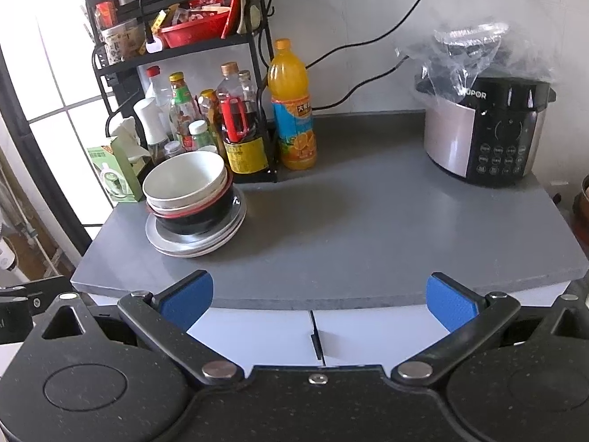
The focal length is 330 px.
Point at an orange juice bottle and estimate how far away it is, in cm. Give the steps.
Pixel: (287, 79)
Edge pixels: (273, 106), (310, 101)
Apparent size = sqrt((310 - 273)**2 + (106 - 101)**2) = 37 px
Real size ~ 7.5 cm
Depth = focal length * real size / apparent size = 330 * 7.5 / 37 = 66.9 cm
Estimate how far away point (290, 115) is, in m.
0.65
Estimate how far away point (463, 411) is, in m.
0.04
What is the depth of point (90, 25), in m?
0.57
